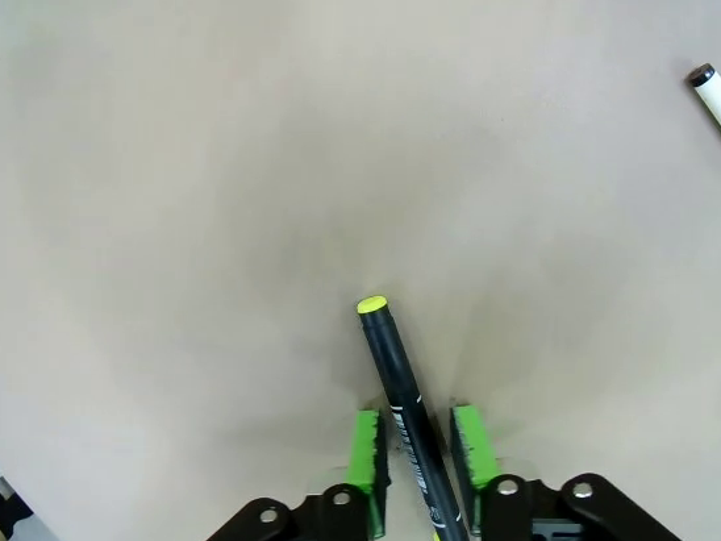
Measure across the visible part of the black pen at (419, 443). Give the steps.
Actual size ≈ 1.1 cm
Edge pixels: (405, 448), (436, 438)
Size in the image = √((436 - 405)² + (448 - 438)²) = 33 px
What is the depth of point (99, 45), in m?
0.13
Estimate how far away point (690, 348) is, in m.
0.14
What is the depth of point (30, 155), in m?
0.14
